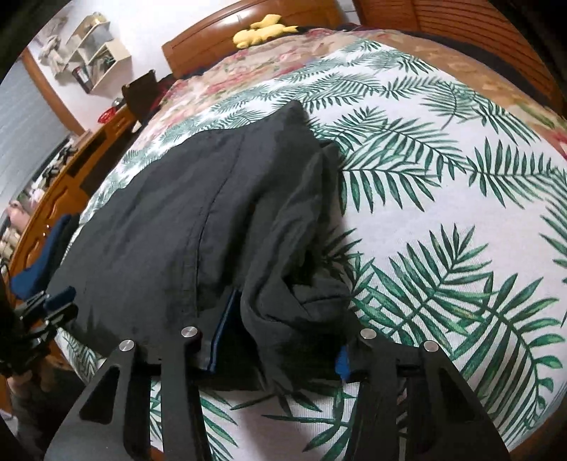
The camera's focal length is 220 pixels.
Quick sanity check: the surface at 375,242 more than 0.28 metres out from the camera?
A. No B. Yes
A. No
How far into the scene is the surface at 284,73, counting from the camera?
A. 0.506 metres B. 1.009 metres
A. 0.506 metres
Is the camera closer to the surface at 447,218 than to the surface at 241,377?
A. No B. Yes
A. No
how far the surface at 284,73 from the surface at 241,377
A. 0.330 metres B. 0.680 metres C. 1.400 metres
B. 0.680 metres
